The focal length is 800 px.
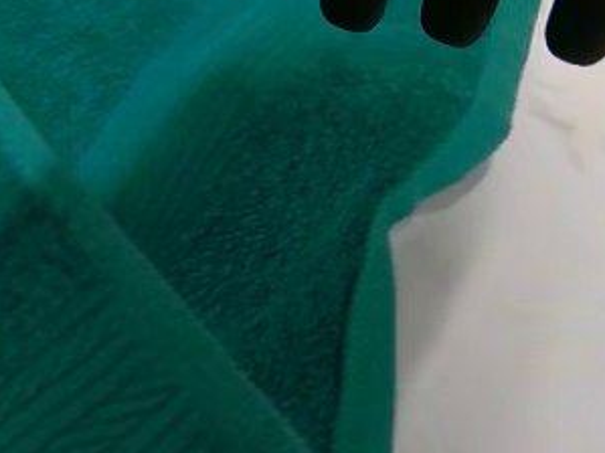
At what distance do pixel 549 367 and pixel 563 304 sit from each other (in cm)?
2.4

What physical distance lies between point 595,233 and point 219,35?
0.136m

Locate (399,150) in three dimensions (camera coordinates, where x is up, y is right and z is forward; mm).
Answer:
(23, 29, 241)

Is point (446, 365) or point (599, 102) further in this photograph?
point (599, 102)

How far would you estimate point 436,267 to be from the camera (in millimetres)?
225

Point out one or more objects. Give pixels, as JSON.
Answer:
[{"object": "towel", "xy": [114, 348]}]

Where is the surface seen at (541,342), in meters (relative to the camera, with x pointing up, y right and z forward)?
(-0.032, 0.066, 0.226)

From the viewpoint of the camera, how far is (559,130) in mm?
287

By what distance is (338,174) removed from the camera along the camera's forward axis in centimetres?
22.8

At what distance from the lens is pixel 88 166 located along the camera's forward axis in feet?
0.656

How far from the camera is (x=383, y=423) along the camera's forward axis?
0.191 m

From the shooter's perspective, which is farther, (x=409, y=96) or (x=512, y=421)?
(x=409, y=96)

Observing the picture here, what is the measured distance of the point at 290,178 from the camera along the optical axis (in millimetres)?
221

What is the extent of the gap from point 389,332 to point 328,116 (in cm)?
7.0

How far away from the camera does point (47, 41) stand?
220mm

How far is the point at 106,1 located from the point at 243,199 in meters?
0.078

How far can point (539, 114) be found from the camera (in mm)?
286
